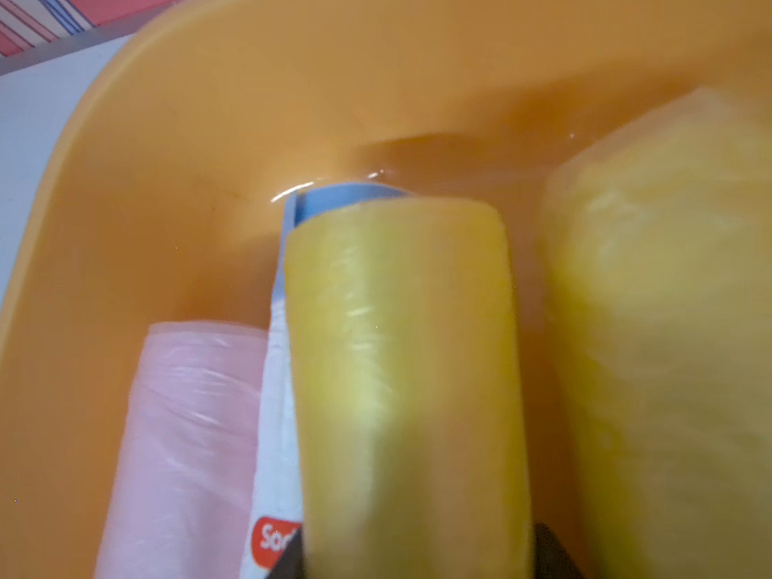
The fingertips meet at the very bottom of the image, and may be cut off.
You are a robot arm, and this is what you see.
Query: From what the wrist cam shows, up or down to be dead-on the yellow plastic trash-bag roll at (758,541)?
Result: up
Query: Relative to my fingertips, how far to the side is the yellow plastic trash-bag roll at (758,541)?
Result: right by 5.0 centimeters
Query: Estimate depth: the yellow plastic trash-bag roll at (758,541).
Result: 6.8 centimeters
